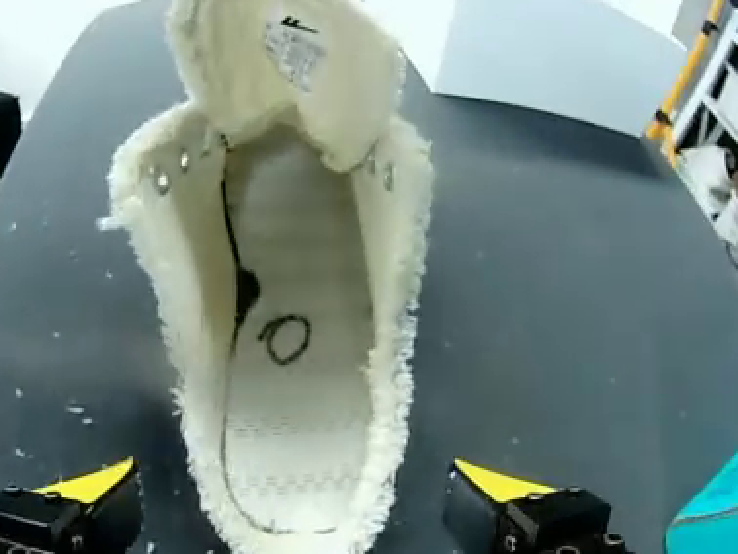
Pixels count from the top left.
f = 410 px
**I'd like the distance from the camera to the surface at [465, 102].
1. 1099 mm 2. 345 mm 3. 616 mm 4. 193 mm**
2

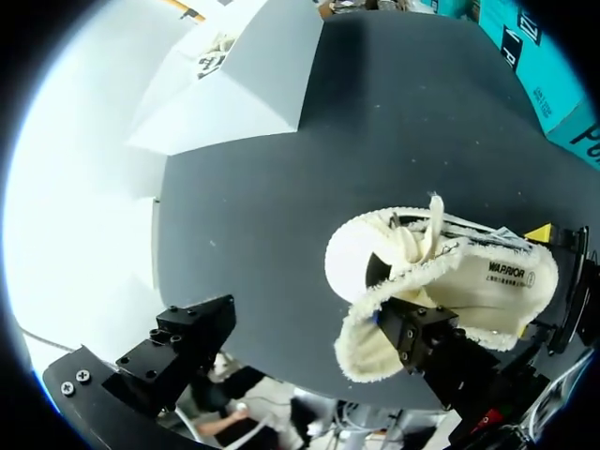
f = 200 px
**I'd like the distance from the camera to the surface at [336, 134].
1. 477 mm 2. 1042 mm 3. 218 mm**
3

